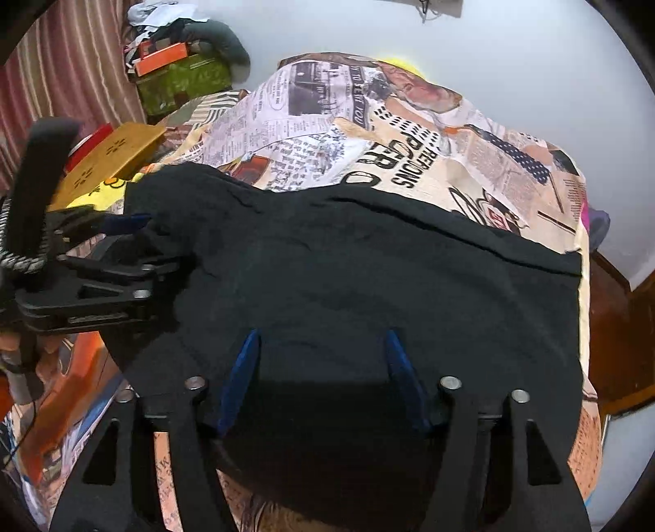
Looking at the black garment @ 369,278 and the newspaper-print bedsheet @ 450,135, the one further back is the newspaper-print bedsheet.
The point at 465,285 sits 12.6cm from the camera.
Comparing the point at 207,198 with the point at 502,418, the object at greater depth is the point at 207,198.
